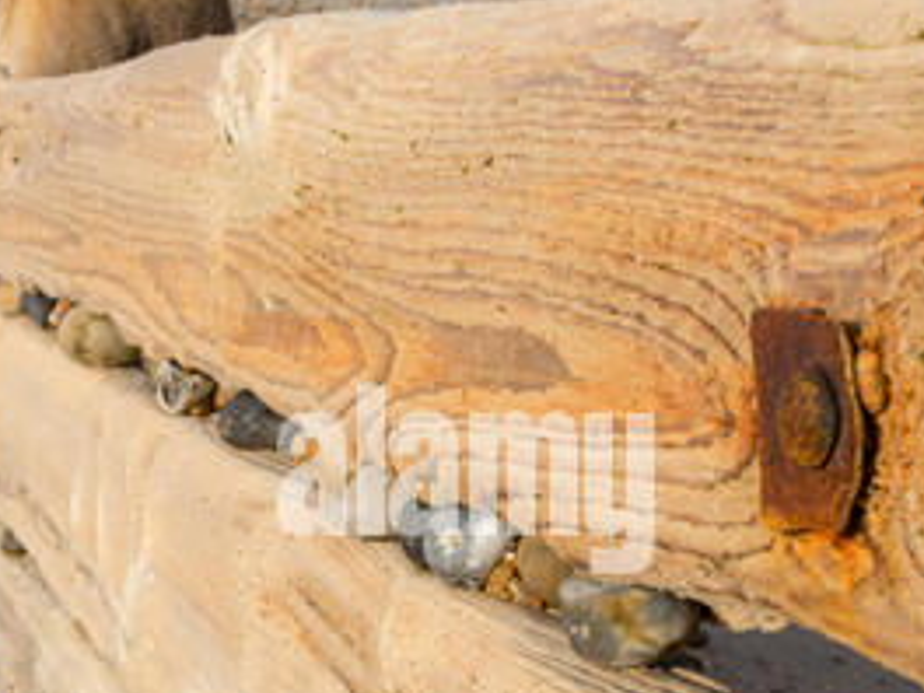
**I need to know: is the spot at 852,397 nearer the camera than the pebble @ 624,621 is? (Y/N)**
Y.

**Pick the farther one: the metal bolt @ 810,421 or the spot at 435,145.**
The spot at 435,145, it's more distant.

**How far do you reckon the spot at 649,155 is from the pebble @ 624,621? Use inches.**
I get 7.2 inches.

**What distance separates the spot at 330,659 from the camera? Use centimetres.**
Estimated at 89.0 centimetres.

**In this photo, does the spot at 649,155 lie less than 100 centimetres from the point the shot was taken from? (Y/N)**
Y.

